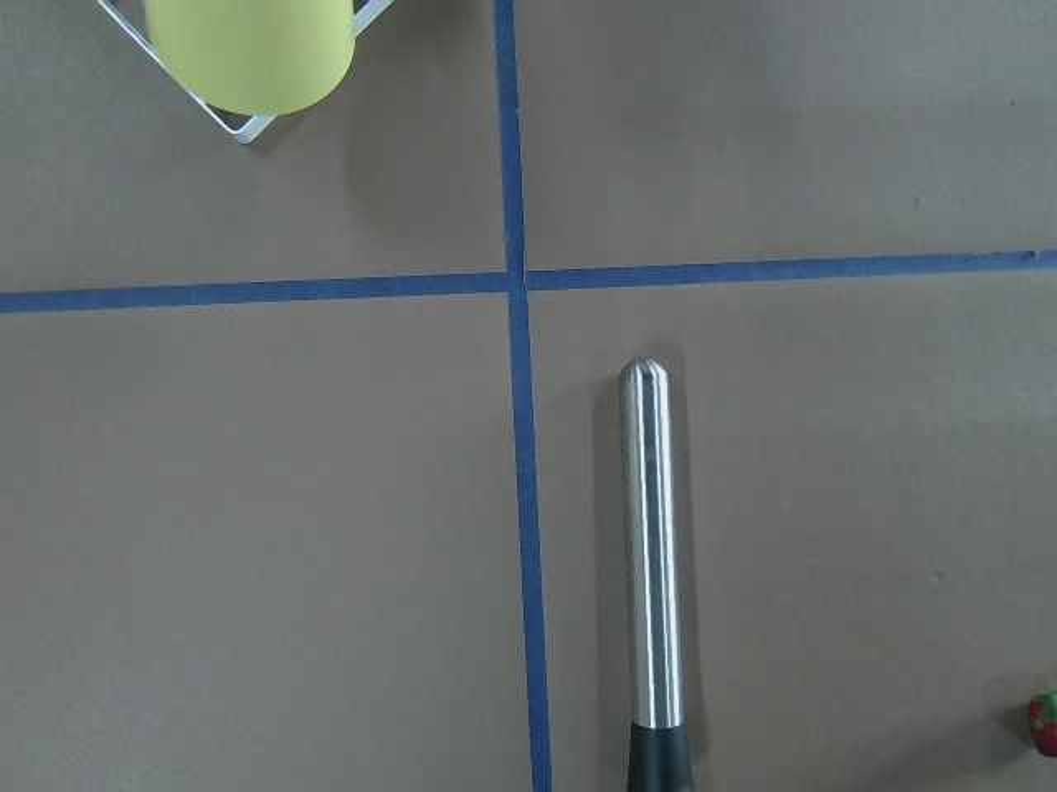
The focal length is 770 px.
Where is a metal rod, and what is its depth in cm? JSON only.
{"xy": [644, 380], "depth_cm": 36.4}
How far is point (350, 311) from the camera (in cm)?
37.2
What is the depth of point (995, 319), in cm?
39.0
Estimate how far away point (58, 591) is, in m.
0.364
